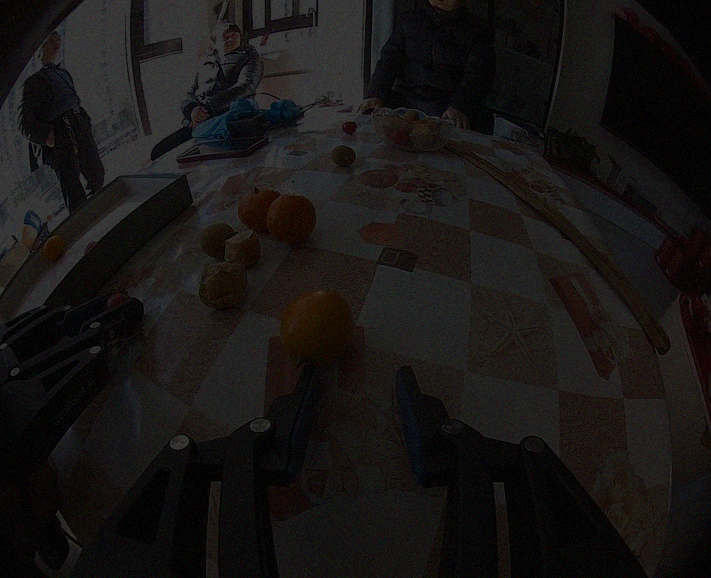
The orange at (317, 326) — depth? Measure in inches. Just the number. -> 4.4
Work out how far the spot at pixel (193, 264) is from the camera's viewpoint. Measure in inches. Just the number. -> 7.1
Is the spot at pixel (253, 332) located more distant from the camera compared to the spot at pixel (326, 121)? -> No
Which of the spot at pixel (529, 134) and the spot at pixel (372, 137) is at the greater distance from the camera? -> spot at pixel (529, 134)
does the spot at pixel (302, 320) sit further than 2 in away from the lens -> Yes
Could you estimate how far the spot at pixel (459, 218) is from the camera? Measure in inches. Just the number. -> 8.8
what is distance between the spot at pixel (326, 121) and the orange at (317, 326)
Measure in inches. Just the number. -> 20.2
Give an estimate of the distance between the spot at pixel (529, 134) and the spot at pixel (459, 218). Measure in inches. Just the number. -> 60.1
